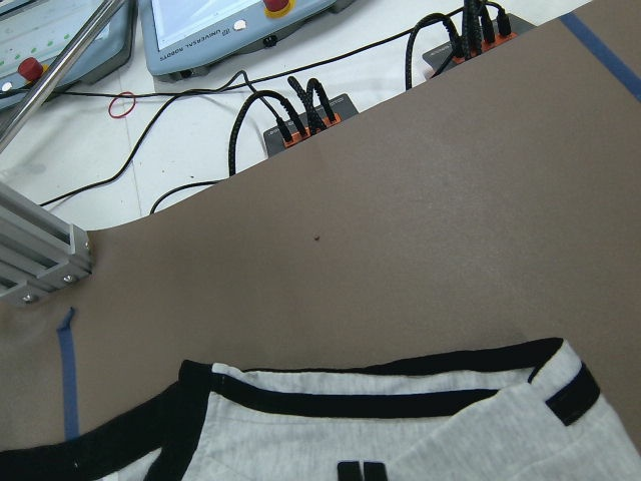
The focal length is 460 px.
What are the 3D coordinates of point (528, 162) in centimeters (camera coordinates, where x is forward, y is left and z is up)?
(28.0, -12.5, 4.6)

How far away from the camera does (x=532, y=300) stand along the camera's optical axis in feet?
0.801

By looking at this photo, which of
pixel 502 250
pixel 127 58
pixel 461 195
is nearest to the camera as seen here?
pixel 502 250

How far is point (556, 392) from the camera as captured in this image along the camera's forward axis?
20.6cm

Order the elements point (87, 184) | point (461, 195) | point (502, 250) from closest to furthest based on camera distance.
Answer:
point (502, 250), point (461, 195), point (87, 184)

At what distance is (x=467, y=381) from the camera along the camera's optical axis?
23.1 centimetres

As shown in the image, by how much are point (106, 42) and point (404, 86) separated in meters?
0.394

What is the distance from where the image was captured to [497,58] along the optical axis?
12.62 inches

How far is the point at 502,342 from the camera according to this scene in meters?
0.239

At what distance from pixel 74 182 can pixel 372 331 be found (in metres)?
0.442

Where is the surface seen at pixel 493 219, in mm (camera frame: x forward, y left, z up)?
(270, -100, 11)

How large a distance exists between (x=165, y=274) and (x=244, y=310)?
6.8cm

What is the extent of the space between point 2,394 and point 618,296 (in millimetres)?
379

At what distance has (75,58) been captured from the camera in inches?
22.42

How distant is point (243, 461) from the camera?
0.808ft

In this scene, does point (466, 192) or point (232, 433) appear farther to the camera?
point (466, 192)

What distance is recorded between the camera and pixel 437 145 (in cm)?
30.3

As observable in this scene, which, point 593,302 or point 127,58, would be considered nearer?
point 593,302

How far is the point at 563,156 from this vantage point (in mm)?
276

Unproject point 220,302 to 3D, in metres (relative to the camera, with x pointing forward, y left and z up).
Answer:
(0.295, 0.064, -0.040)

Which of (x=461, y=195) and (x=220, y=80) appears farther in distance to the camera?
(x=220, y=80)

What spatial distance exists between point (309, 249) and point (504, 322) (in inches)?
4.77

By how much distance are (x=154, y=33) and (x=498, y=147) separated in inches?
18.65
